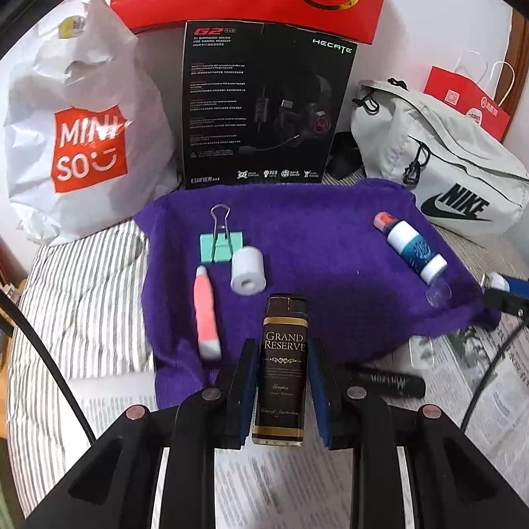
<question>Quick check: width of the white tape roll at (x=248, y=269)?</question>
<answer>About 1.1 inches</answer>
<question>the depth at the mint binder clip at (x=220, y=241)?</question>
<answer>About 9.2 inches</answer>
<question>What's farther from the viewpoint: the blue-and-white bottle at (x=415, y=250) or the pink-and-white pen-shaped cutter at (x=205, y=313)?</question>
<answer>The blue-and-white bottle</answer>
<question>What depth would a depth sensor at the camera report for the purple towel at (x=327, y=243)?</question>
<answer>About 10.9 inches</answer>
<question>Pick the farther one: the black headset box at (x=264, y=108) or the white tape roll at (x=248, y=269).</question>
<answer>The black headset box</answer>
